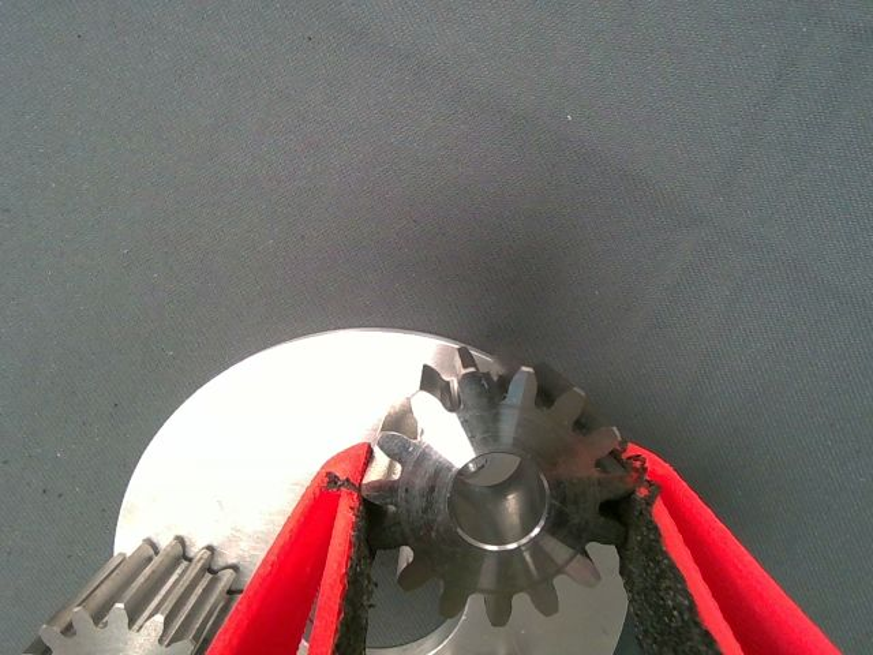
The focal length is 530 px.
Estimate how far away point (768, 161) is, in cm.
13.3
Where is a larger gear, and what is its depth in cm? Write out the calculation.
Pixel: (495, 498)
Edge pixels: (464, 606), (536, 372)
Span in pixels = √((536 - 464)² + (606 - 372)²) = 245 px
Real span ≈ 3.8 cm
Depth = focal length × real span / span in pixels = 530 × 3.8 / 245 = 8.2 cm
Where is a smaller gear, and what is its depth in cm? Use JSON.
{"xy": [153, 601], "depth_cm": 11.7}
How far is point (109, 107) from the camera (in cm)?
12.3
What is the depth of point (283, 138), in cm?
12.7
